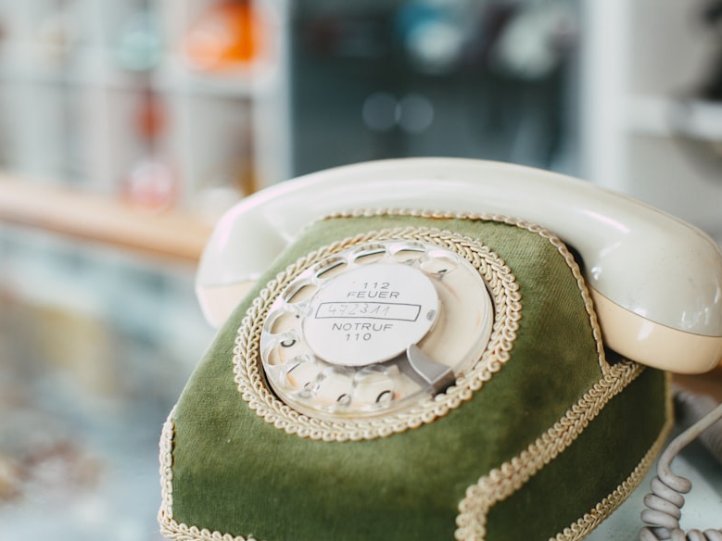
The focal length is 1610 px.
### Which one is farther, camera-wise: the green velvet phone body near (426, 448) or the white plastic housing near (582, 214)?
The white plastic housing is the farther one.

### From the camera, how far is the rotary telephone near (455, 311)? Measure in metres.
Roughly 0.638 m.

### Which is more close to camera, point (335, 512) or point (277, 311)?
The closer one is point (335, 512).

